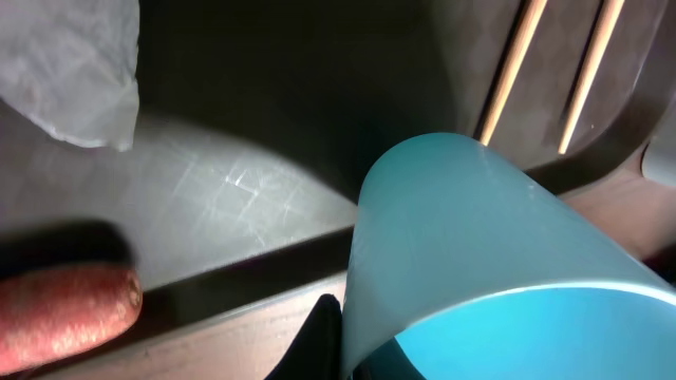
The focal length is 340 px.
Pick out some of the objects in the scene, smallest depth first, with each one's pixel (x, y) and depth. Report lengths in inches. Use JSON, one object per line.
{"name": "white plastic bag", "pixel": [69, 67], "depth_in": 3.5}
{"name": "red carrot", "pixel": [48, 316], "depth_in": 3.8}
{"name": "dark metal tray", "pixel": [262, 124], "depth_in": 4.5}
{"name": "wooden chopstick", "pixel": [524, 34], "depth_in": 5.2}
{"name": "wooden chopstick", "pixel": [604, 26], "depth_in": 5.6}

